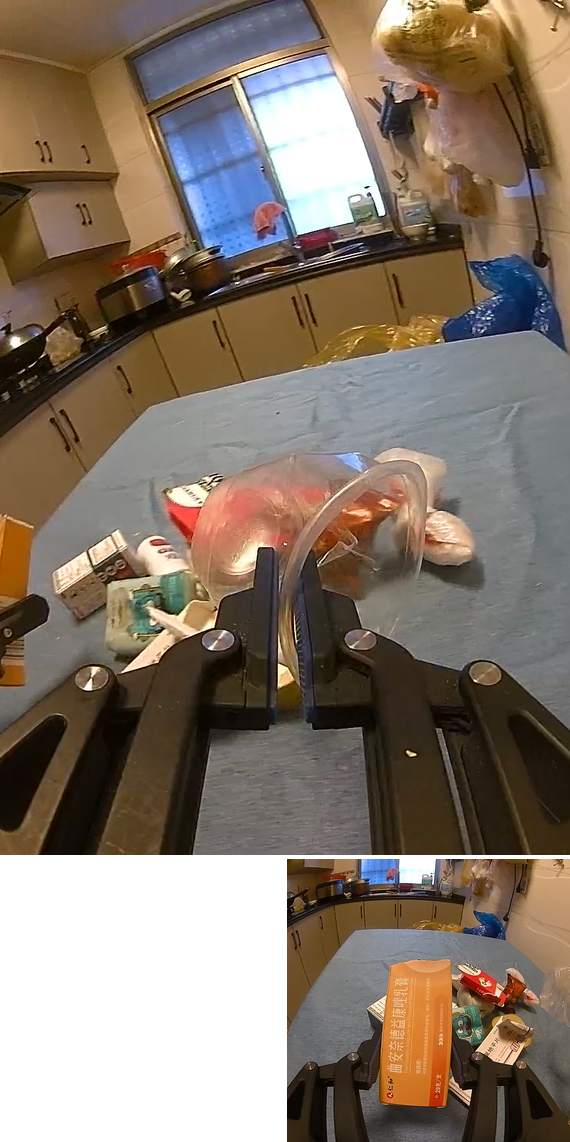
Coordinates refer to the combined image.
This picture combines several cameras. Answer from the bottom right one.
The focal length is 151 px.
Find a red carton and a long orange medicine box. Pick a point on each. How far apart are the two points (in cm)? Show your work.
Red carton: at (481, 988), depth ≈ 20.1 cm
Long orange medicine box: at (416, 1031), depth ≈ 9.2 cm
Difference across the image ≈ 9.8 cm
Depth difference = 20.1 - 9.2 = 10.9 cm
Total distance = √(difference across the image² + depth difference²) = √(9.8² + 10.9²) = 14.7 cm
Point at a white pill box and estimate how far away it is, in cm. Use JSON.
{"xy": [500, 1049], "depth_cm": 14.8}
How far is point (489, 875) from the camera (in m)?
0.63
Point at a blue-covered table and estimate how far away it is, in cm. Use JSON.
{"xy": [372, 957], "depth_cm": 37.5}
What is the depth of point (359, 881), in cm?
143.3
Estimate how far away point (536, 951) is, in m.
0.54
